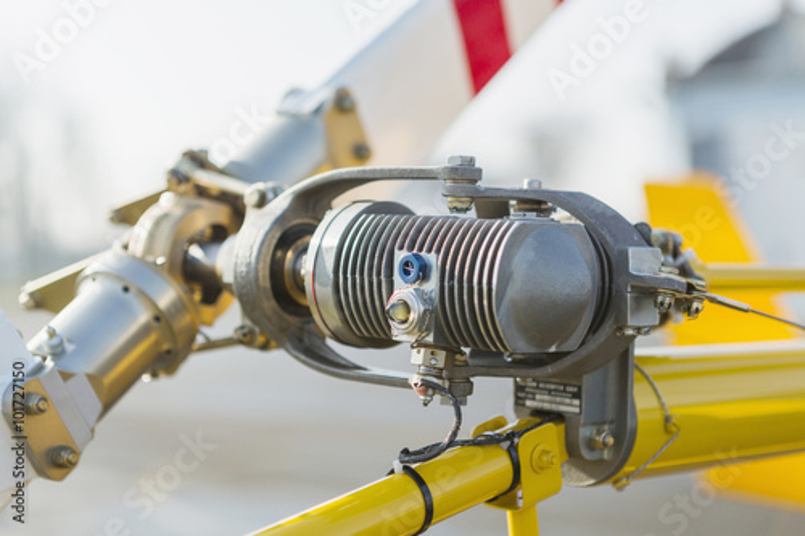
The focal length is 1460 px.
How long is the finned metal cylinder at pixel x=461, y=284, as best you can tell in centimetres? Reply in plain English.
Along its longest axis, the finned metal cylinder at pixel x=461, y=284 measures 19 cm.
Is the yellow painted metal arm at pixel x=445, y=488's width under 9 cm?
yes
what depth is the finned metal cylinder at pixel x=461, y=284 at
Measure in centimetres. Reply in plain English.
From where the picture was taken, the finned metal cylinder at pixel x=461, y=284 is about 94 cm away.
